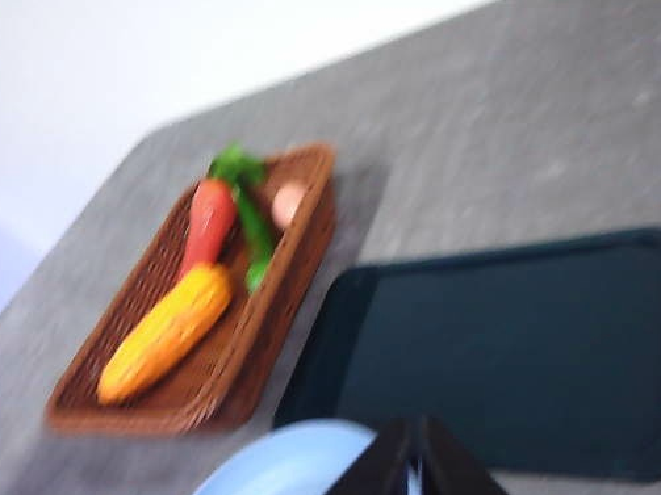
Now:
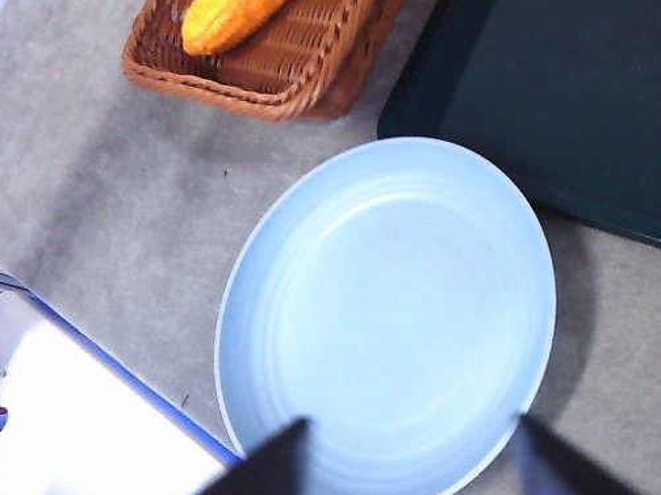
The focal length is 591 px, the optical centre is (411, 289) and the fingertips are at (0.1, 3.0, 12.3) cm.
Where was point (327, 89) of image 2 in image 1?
[222, 403]
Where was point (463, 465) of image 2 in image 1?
out of view
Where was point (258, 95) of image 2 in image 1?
[162, 416]
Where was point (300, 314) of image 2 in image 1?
out of view
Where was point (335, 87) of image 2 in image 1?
[231, 402]
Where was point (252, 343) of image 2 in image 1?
out of view
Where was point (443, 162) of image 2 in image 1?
[330, 442]
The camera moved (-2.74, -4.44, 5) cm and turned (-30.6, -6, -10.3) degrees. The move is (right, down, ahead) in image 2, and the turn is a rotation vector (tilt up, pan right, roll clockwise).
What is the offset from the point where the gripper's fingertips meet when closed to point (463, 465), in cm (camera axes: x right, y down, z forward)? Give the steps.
In image 1: out of view, so can't triangulate
Depth by eye ≈ 26.3 cm
Right of the camera = (x - centre x) · depth / focal length = (463 - 411) · 26.3 / 591 = 2.3 cm
Down from the camera = (y - centre y) · depth / focal length = (465 - 289) · 26.3 / 591 = 7.8 cm
From the fingertips = (right, down, depth) - fingertips = (2.3, 7.8, 26.3) - (0.1, 3.0, 12.3) = (2.2, 4.8, 14.0) cm
Between the fingers? no
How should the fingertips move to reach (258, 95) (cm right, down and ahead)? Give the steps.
In image 1: (162, 416)
Lens distortion: small
With the camera's turn undone = (162, 416) rotated by (30.6, 6, 10.3) degrees = (233, 51)
Shift in y = 51 - 95 = -44 px
Pixels from centre = 51 - 289 = -238 px
Depth = (focal length · move down - pixels from centre · move ahead) / shift = (591 · (-4.44) - (-238) · 5) / (-44) = (-2624.04 - (-1190)) / (-44) = -1434.04 / (-44) = 32.6 cm
Right of the camera = (x - centre x) · depth / focal length = (258 - 411) · 32.6 / 591 = -8.4 cm
Down from the camera = (y - centre y) · depth / focal length = (95 - 289) · 32.6 / 591 = -10.7 cm
From the fingertips = (right, down, depth) - fingertips = (-8.4, -10.7, 32.6) - (0.1, 3.0, 12.3) = (-8.5, -13.7, 20.3) cm
Between the fingers? no
